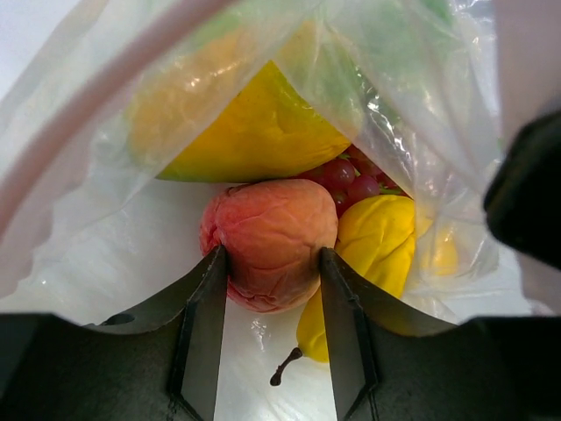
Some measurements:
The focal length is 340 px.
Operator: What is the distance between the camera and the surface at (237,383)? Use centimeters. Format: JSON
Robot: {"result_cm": 16.6}
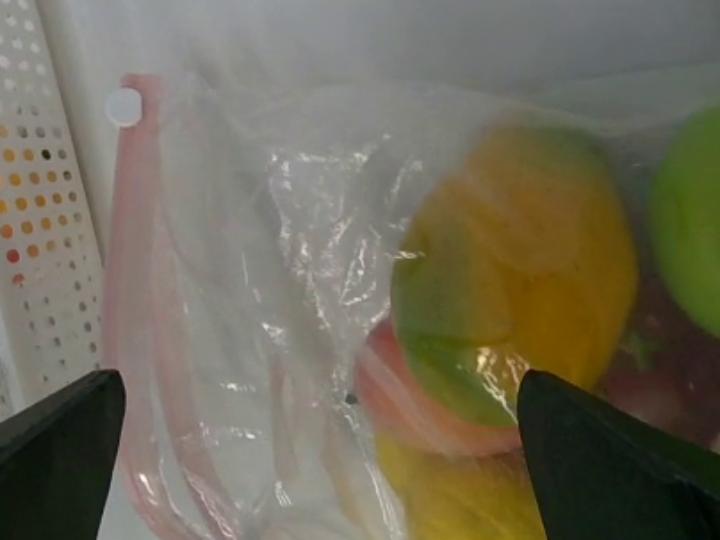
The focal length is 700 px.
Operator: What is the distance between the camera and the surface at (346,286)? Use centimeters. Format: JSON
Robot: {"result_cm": 30.9}
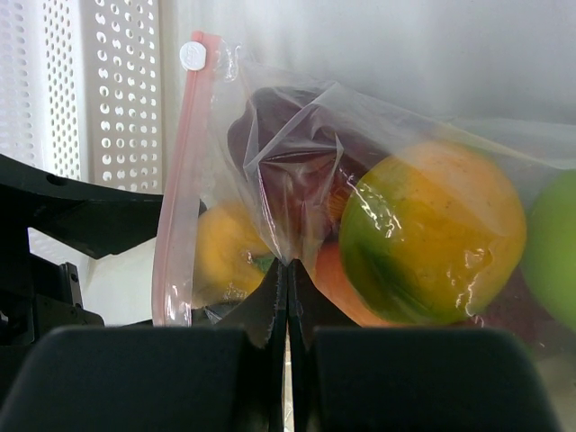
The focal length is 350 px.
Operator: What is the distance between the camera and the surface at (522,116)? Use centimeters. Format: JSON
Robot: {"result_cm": 18.0}
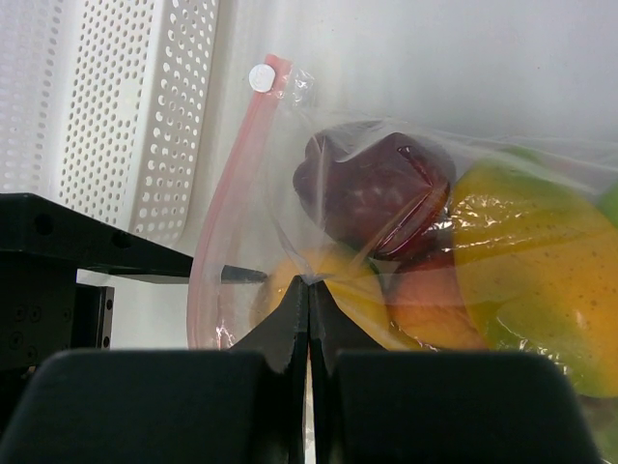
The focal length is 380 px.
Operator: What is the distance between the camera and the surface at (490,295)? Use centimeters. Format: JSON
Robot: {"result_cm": 16.8}
